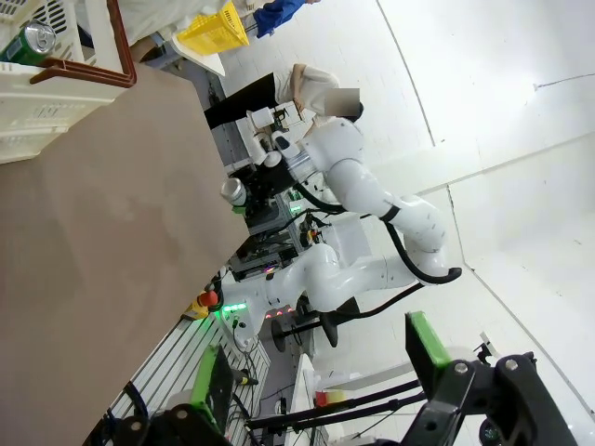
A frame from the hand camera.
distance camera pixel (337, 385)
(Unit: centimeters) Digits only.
115

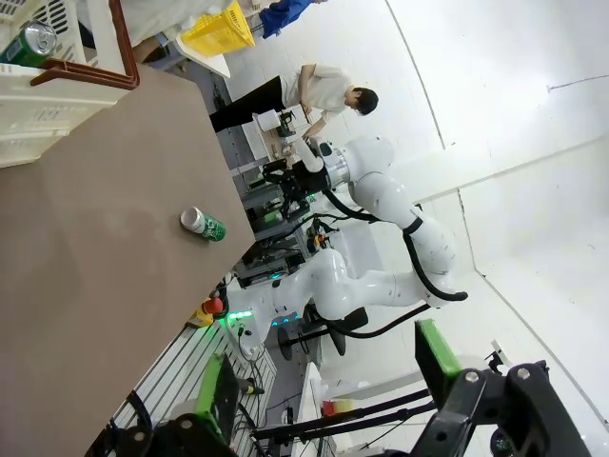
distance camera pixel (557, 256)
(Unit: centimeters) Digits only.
360

